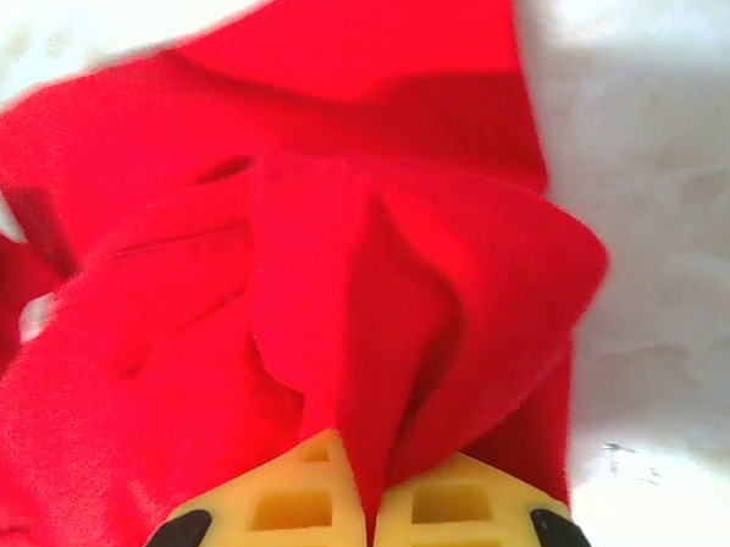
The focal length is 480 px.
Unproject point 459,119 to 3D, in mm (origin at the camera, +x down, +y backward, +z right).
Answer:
(-42, -132, 26)

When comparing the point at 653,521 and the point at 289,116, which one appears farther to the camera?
the point at 289,116

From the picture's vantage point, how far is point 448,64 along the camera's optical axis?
0.13m

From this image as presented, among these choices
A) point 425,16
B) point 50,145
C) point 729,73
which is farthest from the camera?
point 50,145

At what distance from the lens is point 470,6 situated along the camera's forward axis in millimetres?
129

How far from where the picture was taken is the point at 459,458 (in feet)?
0.26

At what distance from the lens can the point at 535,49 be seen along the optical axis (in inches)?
4.93

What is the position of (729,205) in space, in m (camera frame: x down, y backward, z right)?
(-0.015, -0.104, 0.079)

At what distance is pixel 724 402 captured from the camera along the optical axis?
105mm

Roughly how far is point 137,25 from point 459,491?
23.5cm

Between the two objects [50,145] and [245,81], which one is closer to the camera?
[245,81]

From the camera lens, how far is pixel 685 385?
0.11 m

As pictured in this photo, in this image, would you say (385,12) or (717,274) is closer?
(717,274)

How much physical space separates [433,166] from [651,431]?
0.08 meters

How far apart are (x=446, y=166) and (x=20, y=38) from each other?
28.4 centimetres

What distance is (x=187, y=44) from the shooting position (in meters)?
0.18

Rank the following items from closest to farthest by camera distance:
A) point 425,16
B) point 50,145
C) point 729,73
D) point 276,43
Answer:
point 729,73 < point 425,16 < point 276,43 < point 50,145

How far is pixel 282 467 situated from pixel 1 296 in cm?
24.0

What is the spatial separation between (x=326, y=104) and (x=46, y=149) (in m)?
0.15

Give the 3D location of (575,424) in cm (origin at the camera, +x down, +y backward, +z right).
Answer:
(3.8, -12.1, 5.3)

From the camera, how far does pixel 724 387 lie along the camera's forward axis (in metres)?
0.10

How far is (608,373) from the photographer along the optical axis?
11.7cm

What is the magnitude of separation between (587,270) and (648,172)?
1.06 inches
